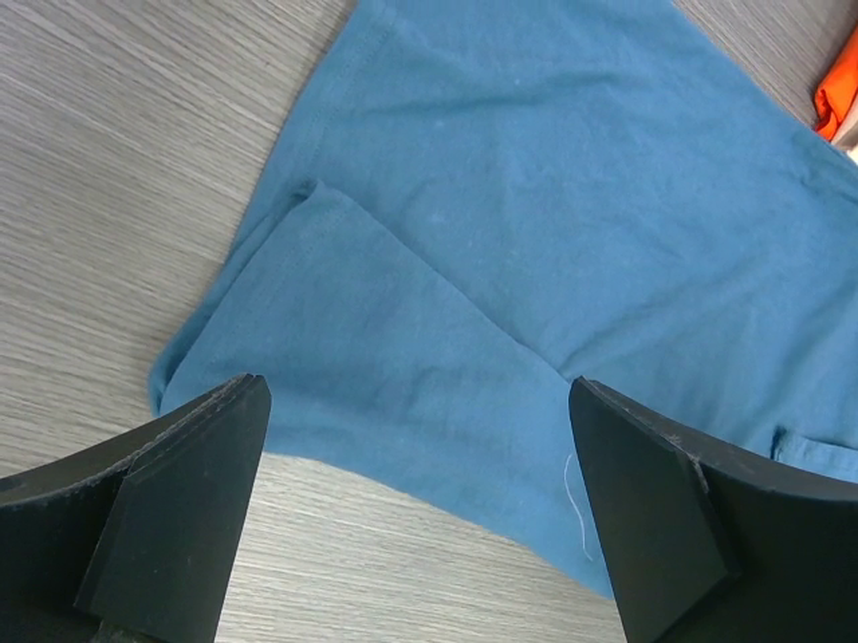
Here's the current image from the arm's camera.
Question: depth of the blue cloth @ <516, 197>
[m] Tell me briefly.
Answer: Approximately 0.300 m.

Question: left/right distance from the fingertips to the blue cloth
[m] Tell me briefly.
Answer: Probably 0.054 m right.

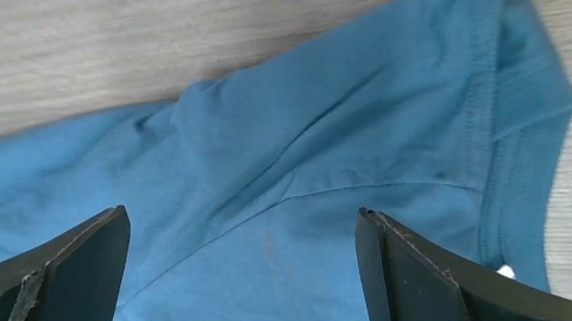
Question: depth of the blue cloth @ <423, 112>
[m] Tell me briefly.
Answer: Approximately 0.203 m.

Question: left/right distance from the fingertips to the blue cloth
[m] Tell me briefly.
Answer: Probably 0.079 m right.

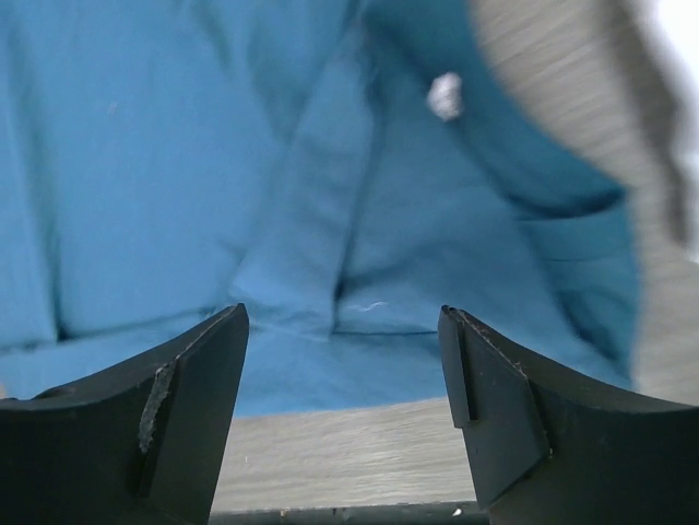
Question: depth of the white garment @ <666, 21>
[m] Tell me briefly.
Answer: Approximately 0.153 m.

Question: left/right distance from the fingertips to the blue cloth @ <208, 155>
[m] Tell me briefly.
Answer: Probably 0.087 m left.

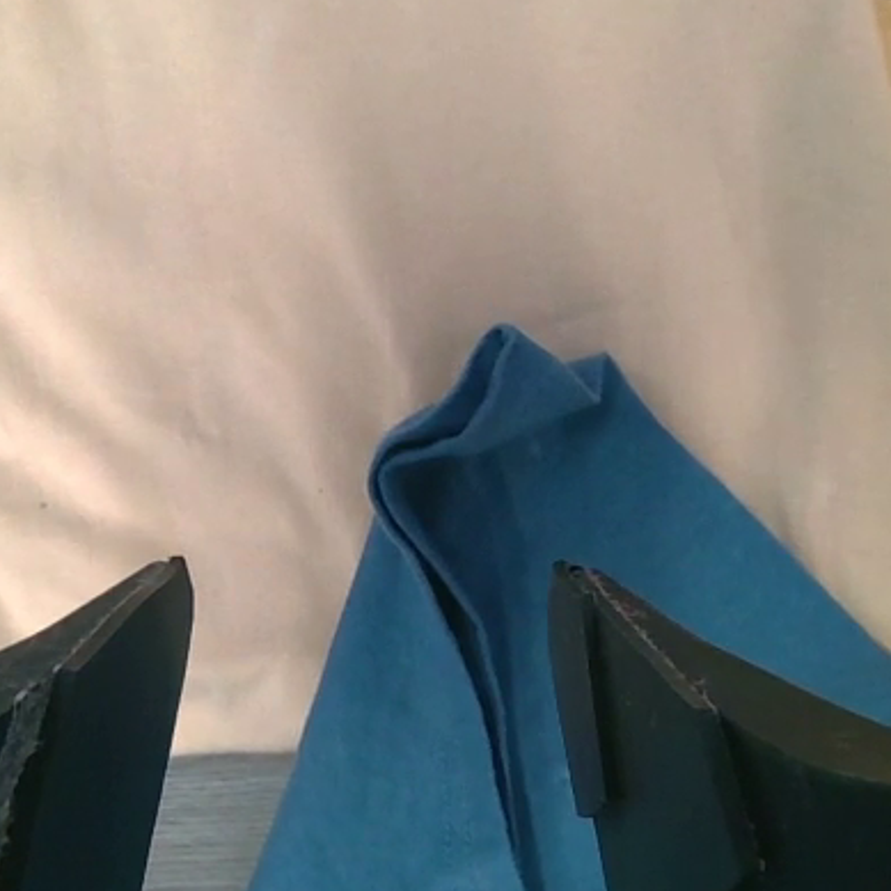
Question: depth of the blue cloth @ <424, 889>
[m] Tell me briefly.
Answer: Approximately 0.204 m.

Question: left/right distance from the fingertips to the blue cloth
[m] Tell me briefly.
Answer: Probably 0.012 m right.

